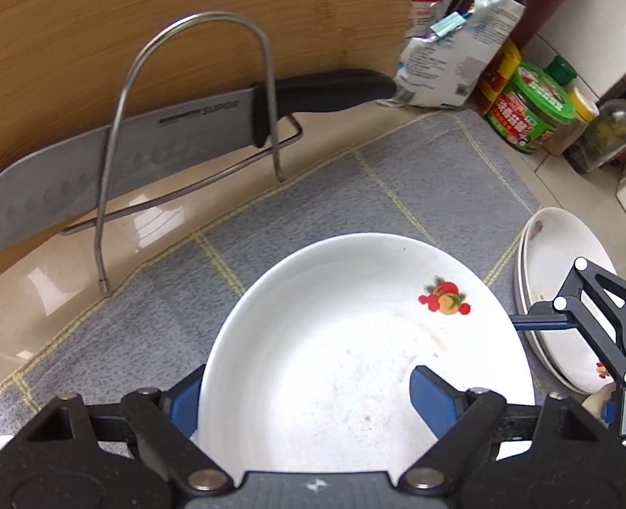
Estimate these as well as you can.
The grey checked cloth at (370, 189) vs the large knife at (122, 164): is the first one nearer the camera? No
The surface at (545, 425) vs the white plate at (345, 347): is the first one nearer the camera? Yes
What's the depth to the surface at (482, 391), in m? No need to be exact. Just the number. 0.10
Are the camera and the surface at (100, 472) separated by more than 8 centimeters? No
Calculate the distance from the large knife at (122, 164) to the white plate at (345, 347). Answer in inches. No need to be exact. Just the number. 5
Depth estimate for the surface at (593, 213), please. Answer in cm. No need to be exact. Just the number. 41
